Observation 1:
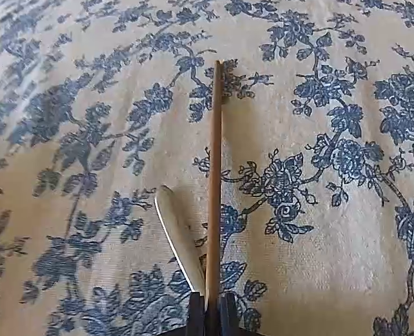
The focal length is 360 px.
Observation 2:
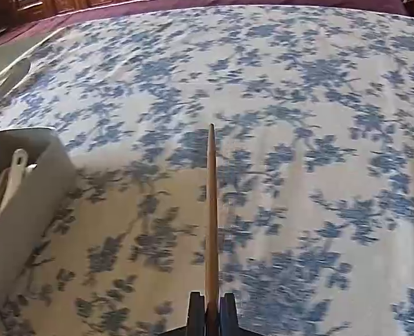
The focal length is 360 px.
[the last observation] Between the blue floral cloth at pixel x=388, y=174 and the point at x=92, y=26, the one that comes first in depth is the blue floral cloth at pixel x=388, y=174.
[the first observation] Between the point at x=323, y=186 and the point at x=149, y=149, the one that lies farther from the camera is the point at x=149, y=149.
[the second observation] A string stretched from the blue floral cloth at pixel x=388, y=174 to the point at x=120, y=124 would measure 291 mm.
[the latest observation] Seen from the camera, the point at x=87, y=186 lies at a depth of 334 mm.
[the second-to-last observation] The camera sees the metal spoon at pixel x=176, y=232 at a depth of 149 mm.
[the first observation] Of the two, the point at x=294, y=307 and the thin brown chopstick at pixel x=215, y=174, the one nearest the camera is the point at x=294, y=307.
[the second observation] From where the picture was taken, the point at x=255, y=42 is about 522 mm away.
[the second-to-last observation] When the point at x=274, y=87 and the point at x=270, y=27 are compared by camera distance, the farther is the point at x=270, y=27.
